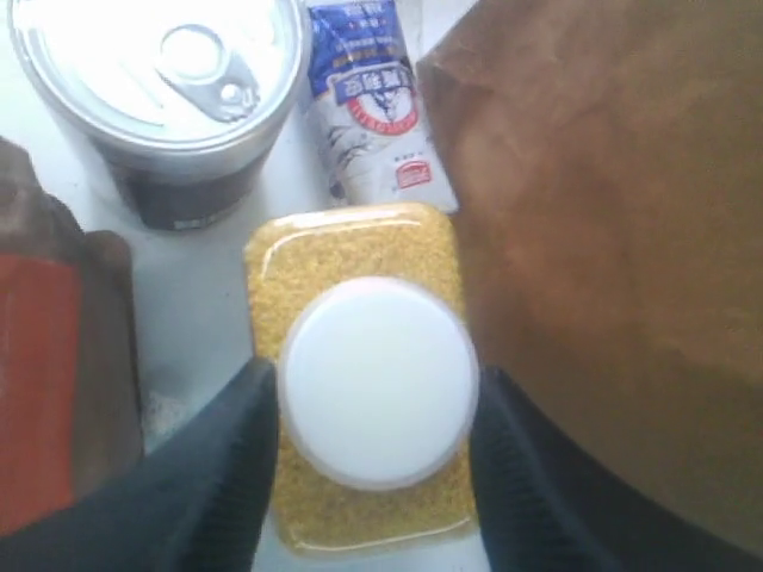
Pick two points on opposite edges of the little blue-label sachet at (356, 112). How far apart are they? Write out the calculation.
True size ~ 4.9 cm
Endpoints: (313, 124), (419, 95)
Size in pixels = sqrt((419 - 313)**2 + (124 - 95)**2) = 110 px
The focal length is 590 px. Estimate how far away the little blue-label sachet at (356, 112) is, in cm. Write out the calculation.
Depth = focal length * true size / size in pixels = 590 * 4.9 / 110 = 26.3 cm
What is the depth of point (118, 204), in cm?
26.1
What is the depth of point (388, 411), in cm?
9.7
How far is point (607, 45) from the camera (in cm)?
17.9
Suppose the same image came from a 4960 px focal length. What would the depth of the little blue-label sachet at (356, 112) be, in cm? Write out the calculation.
Depth = focal length * true size / size in pixels = 4960 * 4.9 / 110 = 220.9 cm
